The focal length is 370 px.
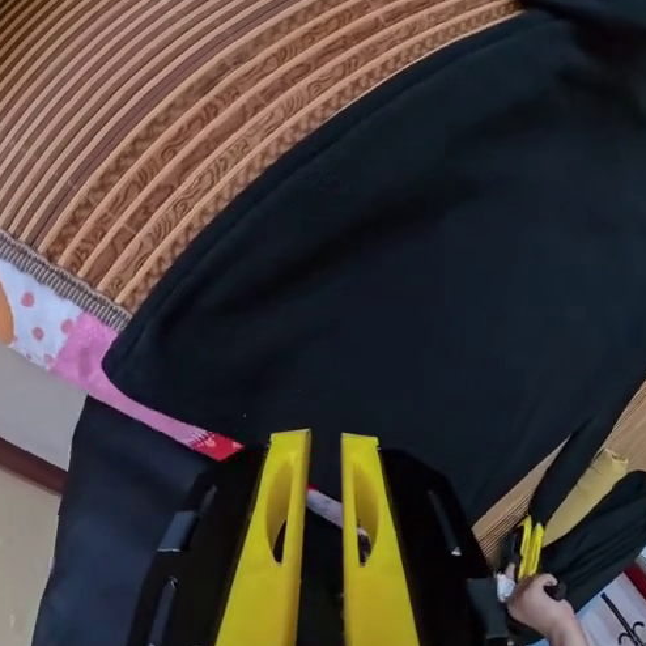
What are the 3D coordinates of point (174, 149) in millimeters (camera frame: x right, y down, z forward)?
(-80, -102, 194)

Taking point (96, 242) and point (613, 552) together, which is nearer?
point (96, 242)

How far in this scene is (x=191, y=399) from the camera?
233 mm

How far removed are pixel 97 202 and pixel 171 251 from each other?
5.3cm

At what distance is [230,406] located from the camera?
0.247m

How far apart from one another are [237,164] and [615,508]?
841mm

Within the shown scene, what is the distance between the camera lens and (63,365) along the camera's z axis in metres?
0.213

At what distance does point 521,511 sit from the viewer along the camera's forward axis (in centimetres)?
53.8

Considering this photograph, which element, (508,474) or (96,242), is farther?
(508,474)

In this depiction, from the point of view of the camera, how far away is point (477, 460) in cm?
37.4

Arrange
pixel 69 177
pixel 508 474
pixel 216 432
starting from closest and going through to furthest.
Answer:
pixel 69 177 → pixel 216 432 → pixel 508 474

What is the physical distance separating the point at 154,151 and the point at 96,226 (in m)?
0.053

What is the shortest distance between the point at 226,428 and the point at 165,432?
5.8 cm

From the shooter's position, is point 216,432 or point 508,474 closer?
point 216,432

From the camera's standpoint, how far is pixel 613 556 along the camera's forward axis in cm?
51.0

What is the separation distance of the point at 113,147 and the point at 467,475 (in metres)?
0.434

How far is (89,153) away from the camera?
6.88 inches

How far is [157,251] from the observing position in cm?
21.0

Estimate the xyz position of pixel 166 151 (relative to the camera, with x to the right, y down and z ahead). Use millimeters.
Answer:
(-84, -101, 192)

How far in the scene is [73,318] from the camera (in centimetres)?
20.3

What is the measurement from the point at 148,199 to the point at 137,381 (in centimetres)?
10.8

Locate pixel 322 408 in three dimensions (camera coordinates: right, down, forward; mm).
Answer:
(0, 65, 277)

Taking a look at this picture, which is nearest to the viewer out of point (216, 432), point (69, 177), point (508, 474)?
point (69, 177)
